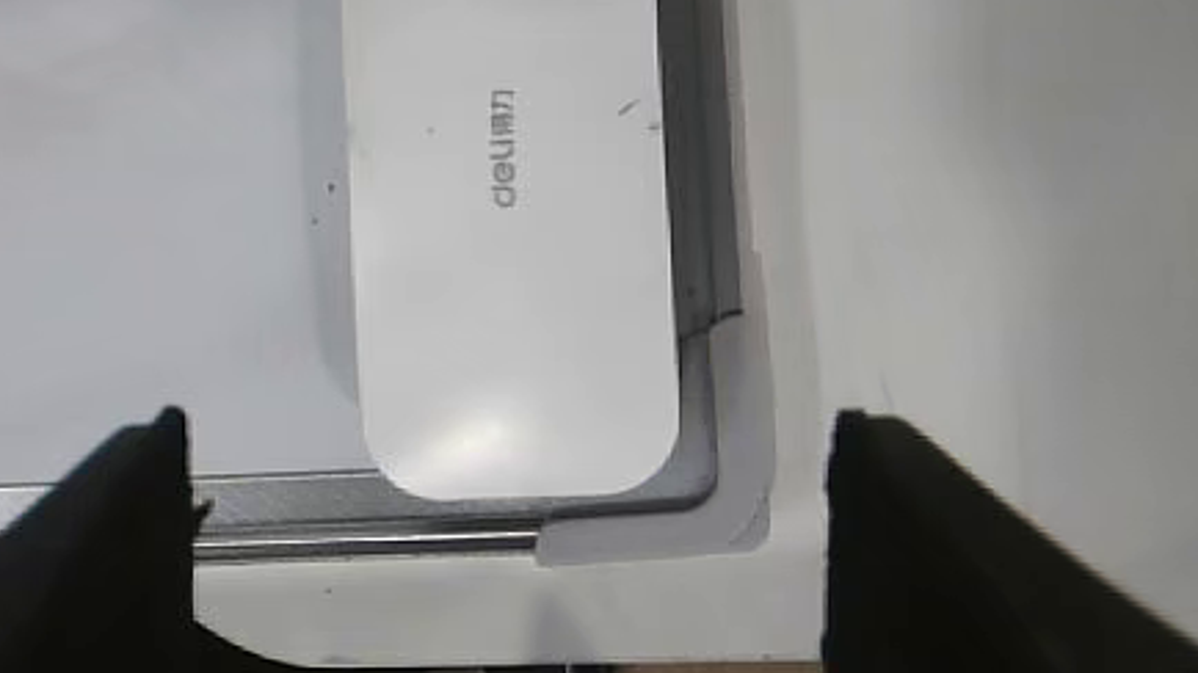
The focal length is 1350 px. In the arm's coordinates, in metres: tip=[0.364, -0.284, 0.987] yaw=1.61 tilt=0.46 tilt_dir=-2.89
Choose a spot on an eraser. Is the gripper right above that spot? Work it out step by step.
Eraser: pixel (509, 249)
Where the gripper would land: (564, 368)
Gap right in the image ≈ -0.010 m
Gap up in the image ≈ 0.023 m
Image right, in the arm's axes = (cos(yaw), sin(yaw)) = (cos(1.61), sin(1.61)) = (-0.039, 0.999)
Image up, in the arm's axes = (-sin(yaw), cos(yaw)) = (-0.999, -0.039)
Move = gap right × image right + gap up × image up = -0.010 × (-0.039, 0.999) + 0.023 × (-0.999, -0.039) = (-0.023, -0.011) m
Goal = tip + move = (0.364, -0.284) + (-0.023, -0.011) = (0.341, -0.295) m
Length of the move = √((-0.023)² + (-0.011)²) = 0.025 m
Lined up (within 0.02 m)? 0.025 ≥ 0.02, so no
